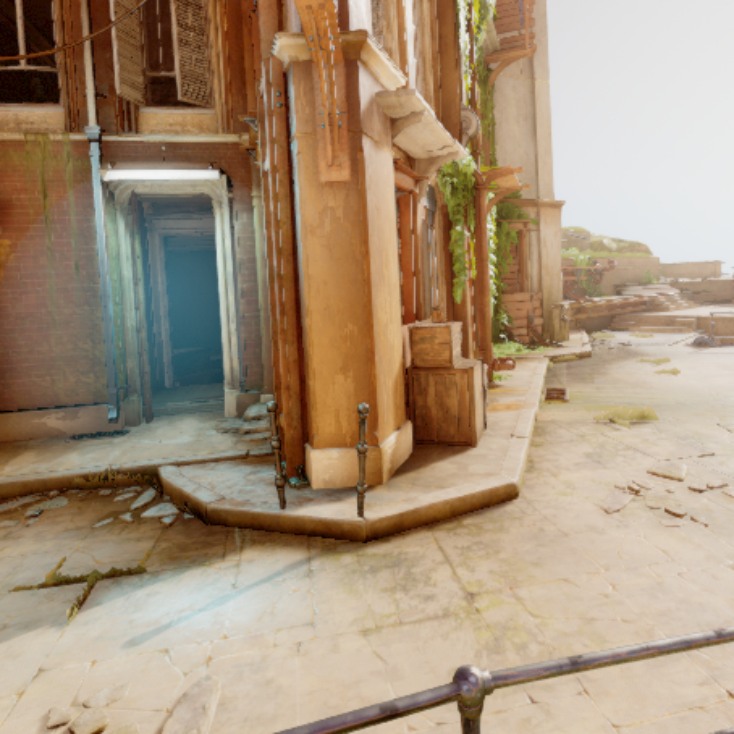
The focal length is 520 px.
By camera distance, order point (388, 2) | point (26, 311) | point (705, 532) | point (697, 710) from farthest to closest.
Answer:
point (26, 311), point (388, 2), point (705, 532), point (697, 710)

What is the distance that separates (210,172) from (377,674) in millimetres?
7204

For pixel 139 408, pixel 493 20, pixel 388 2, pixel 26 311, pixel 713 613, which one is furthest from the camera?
pixel 493 20

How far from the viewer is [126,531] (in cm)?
530

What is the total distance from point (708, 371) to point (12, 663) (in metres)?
12.5

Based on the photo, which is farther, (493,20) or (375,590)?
(493,20)

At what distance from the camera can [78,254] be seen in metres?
7.94

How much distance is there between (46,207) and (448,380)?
647cm

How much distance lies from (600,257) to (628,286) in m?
2.23

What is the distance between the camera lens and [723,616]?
3.37m

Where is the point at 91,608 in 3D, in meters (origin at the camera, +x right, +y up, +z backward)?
(-1.96, -1.69, -4.07)

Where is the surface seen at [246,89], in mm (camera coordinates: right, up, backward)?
(-1884, 4386, -7783)

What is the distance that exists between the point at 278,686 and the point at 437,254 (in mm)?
8037

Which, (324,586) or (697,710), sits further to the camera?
(324,586)

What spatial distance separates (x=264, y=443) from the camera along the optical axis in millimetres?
7212

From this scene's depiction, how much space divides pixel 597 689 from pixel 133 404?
25.0ft

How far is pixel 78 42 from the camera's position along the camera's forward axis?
22.5 ft

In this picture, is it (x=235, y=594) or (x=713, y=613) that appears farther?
(x=235, y=594)

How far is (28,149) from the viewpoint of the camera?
7611 mm

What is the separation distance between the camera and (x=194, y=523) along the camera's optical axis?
17.6ft

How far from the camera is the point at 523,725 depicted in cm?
275

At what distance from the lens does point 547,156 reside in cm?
1575

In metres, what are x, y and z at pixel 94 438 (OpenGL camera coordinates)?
(-3.97, -0.98, -8.01)
